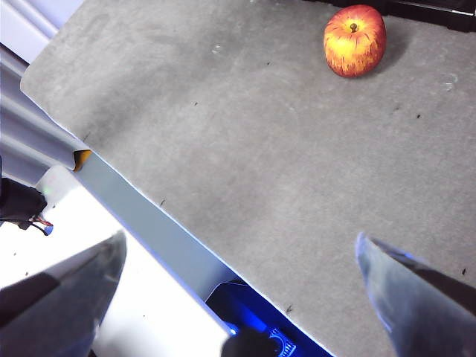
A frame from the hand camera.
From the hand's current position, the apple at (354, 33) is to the right.
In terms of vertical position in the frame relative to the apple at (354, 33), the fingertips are further down.
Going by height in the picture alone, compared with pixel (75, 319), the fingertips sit higher.
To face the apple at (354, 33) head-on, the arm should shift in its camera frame up.
